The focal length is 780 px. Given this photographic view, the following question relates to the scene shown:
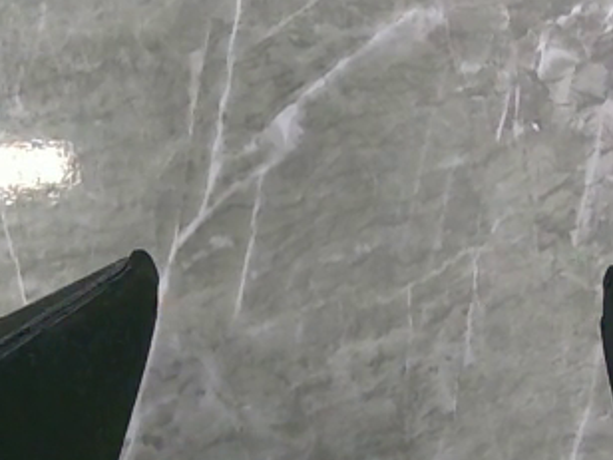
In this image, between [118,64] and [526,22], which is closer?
[118,64]

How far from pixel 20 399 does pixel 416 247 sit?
9.84 inches

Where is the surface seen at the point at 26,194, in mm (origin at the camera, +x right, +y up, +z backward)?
(-102, 14, -300)

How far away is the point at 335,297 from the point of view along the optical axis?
33.0cm

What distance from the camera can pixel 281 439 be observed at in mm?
321

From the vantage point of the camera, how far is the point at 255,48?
325 mm

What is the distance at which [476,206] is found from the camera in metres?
0.349

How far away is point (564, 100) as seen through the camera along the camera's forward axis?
0.364 meters

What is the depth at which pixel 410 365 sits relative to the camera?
0.337m

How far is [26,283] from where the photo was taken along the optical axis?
11.78 inches

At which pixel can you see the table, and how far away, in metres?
[410, 104], 0.343 metres

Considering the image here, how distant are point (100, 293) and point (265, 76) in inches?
8.26

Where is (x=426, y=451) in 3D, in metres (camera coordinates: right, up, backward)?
(0.053, -0.095, -0.338)

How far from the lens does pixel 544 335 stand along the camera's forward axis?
1.166 ft

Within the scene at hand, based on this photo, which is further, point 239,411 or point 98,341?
point 239,411

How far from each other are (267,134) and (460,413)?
148 millimetres

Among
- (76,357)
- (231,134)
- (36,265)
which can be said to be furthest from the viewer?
(231,134)

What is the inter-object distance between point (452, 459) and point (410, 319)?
6.4 cm
